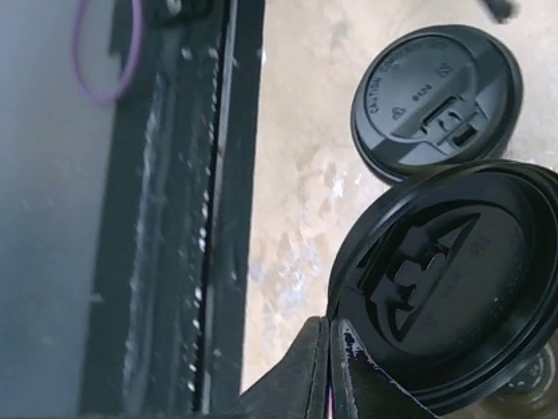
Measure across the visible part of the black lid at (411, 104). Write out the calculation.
Real size ≈ 8.7 cm
Opposite edges: (351, 120), (521, 77)
Size in the image = √((521 − 351)² + (120 − 77)²) = 175 px
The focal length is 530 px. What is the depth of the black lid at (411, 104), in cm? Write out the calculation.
Distance = focal length × real size / size in the image = 530 × 8.7 / 175 = 26.3 cm
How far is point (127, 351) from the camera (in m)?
0.428
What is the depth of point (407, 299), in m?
0.163
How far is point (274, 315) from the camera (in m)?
0.392
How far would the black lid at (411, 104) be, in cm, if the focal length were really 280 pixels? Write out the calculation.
Distance = focal length × real size / size in the image = 280 × 8.7 / 175 = 13.9 cm
